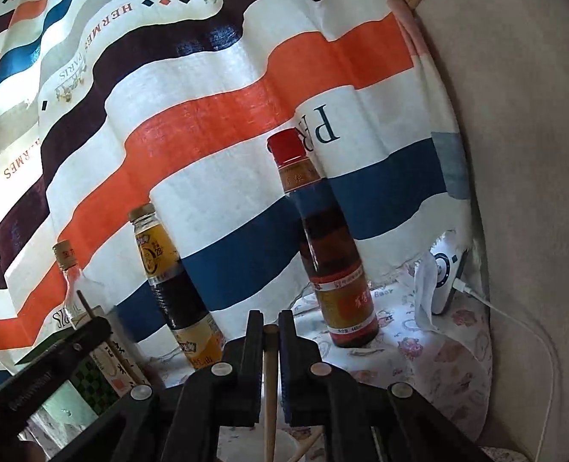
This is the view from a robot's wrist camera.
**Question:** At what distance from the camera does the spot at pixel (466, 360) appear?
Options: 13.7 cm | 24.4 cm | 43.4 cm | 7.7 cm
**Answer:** 24.4 cm

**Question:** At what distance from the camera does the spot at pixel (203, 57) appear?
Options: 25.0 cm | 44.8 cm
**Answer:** 25.0 cm

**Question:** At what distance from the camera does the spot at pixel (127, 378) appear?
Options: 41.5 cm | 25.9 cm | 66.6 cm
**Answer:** 25.9 cm

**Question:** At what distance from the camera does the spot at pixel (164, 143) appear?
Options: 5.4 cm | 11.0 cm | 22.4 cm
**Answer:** 22.4 cm

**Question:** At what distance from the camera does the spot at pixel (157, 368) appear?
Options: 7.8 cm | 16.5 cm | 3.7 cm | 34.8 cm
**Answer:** 34.8 cm

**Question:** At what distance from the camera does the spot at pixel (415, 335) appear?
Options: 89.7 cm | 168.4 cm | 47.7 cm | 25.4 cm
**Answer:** 25.4 cm

